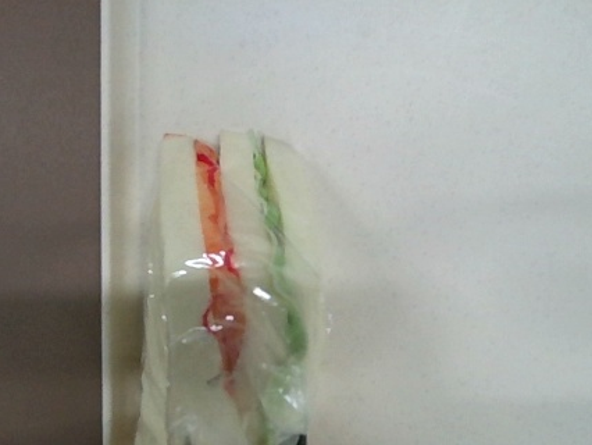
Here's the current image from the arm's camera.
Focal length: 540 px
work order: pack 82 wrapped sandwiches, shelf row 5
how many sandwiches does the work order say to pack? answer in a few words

82 wrapped sandwiches

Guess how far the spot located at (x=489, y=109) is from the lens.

~19.8 cm

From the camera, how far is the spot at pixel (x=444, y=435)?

~20.4 cm

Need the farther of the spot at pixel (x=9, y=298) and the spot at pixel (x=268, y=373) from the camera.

the spot at pixel (x=9, y=298)

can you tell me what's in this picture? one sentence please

a sandwich in clear plastic wrap, with a red-orange filling and a green one, sits against a plain off-white surface with a brown area along the left side.

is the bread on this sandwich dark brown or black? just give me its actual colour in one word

white

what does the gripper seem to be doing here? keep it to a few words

picking up or placing a wrapped sandwich

